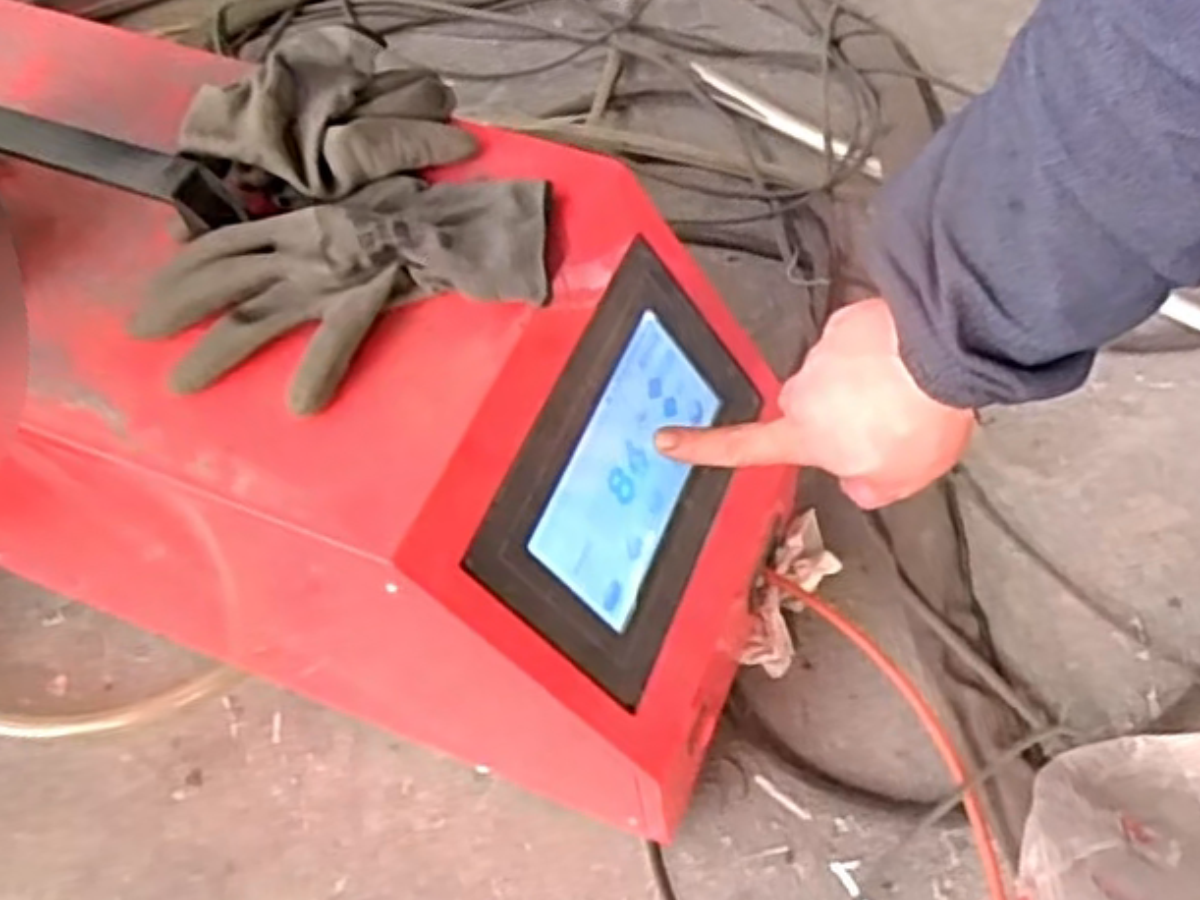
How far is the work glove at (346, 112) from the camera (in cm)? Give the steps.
Edges: (184, 152), (439, 76)
Actual span: about 13.9 cm
Apparent span = sqrt((439 - 184)^2 + (152 - 76)^2) = 266 px
Focal length: about 1140 px
Distance = focal length * actual span / apparent span = 1140 * 13.9 / 266 = 59.6 cm
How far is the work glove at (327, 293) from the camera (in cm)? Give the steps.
Edges: (132, 332), (551, 211)
Actual span: about 21.1 cm
Apparent span = sqrt((551 - 132)^2 + (332 - 211)^2) = 436 px
Distance = focal length * actual span / apparent span = 1140 * 21.1 / 436 = 55.2 cm
